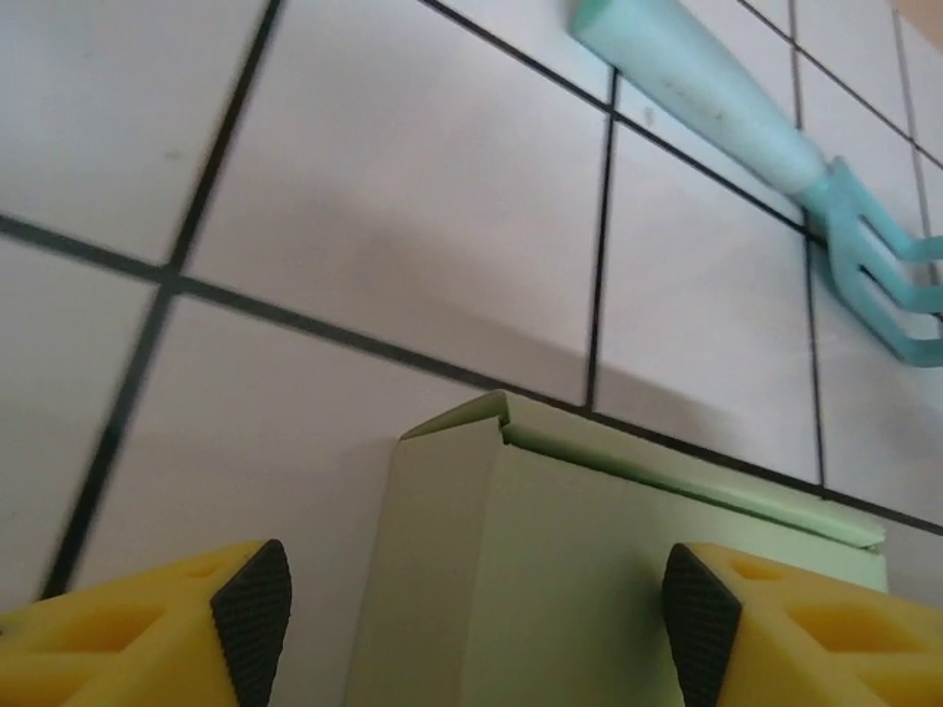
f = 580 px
Question: Relative to the claw's center line in the wrist camera, how far up or down is the box at pixel x=532, y=522?
Answer: 15 mm up.

